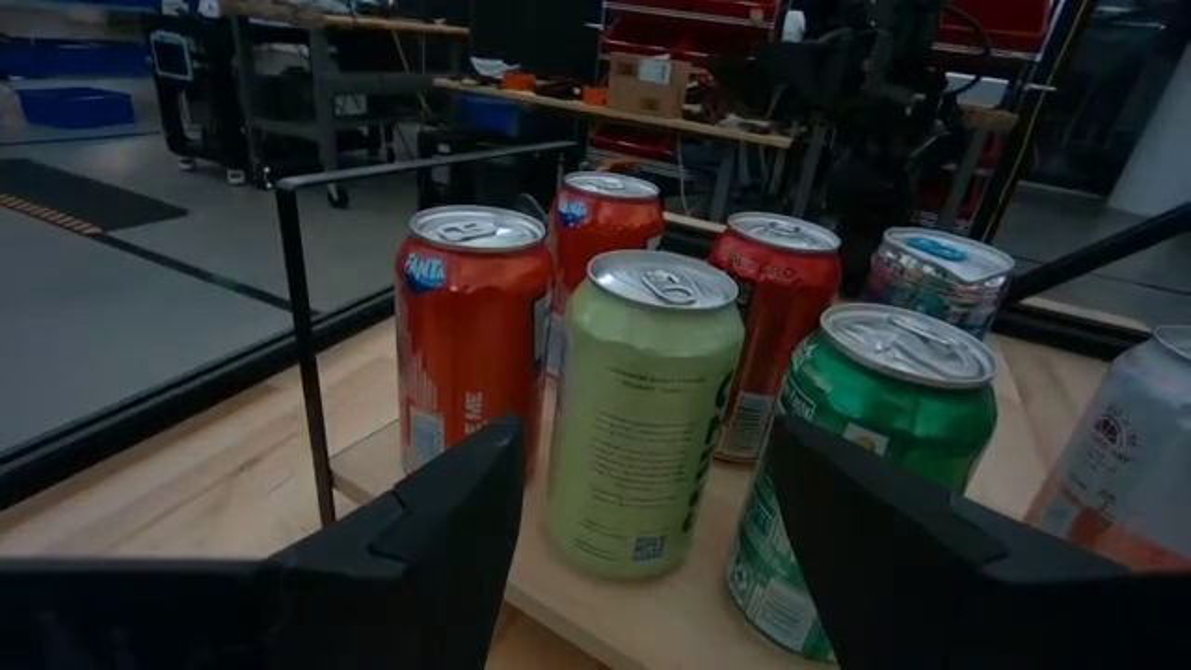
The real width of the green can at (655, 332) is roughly 2.4 in.
